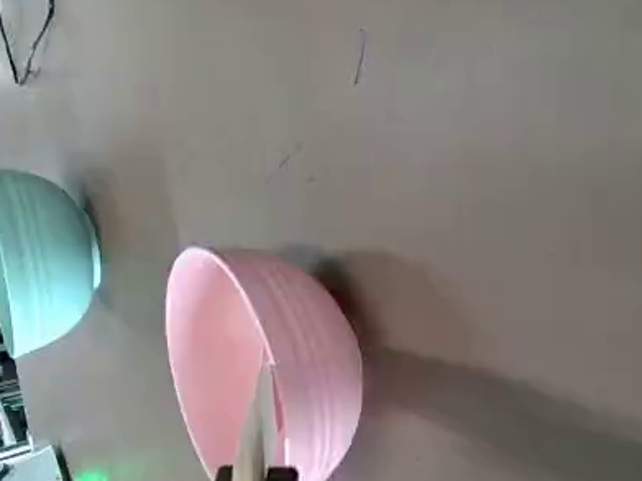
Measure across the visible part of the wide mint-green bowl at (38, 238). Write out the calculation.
Actual size: about 16.4 cm
Edge pixels: (29, 175), (55, 340)
Apparent size = sqrt((55 - 29)^2 + (340 - 175)^2) = 167 px
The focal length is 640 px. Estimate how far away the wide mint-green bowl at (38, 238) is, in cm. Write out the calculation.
Depth = focal length * actual size / apparent size = 640 * 16.4 / 167 = 62.9 cm
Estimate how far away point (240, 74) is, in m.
0.326
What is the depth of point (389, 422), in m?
0.266
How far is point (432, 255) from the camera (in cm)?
22.7
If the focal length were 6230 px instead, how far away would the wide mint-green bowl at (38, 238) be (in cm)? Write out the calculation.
Depth = focal length * actual size / apparent size = 6230 * 16.4 / 167 = 611.8 cm
